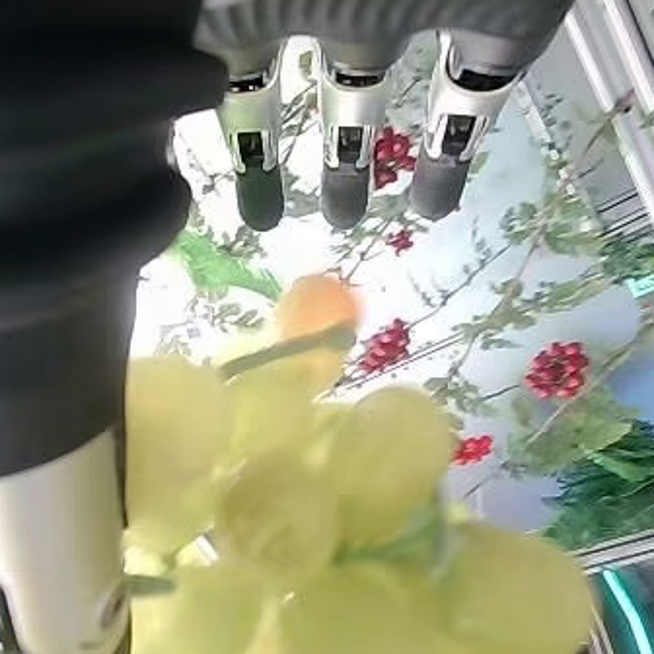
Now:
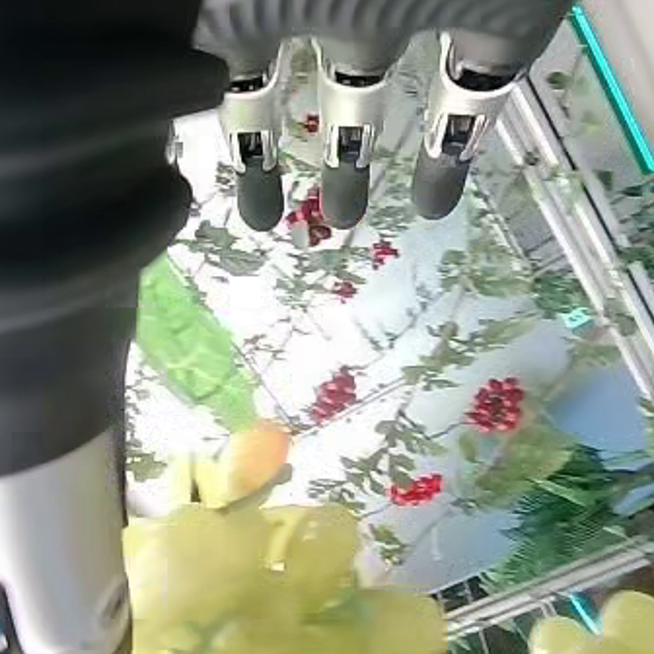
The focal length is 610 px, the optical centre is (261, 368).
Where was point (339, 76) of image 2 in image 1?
on the gripper
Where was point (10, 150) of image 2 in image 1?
on the gripper
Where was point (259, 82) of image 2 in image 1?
on the gripper
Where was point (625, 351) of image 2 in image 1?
out of view
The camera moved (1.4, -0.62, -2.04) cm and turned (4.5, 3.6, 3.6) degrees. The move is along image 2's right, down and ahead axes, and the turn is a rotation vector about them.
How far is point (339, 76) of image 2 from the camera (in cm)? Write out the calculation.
Same point in image 1: it moves with the camera, so can't triangulate
Depth ≈ 15.6 cm
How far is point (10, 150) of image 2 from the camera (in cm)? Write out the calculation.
Same point in image 1: it moves with the camera, so can't triangulate
Depth ≈ 5.1 cm
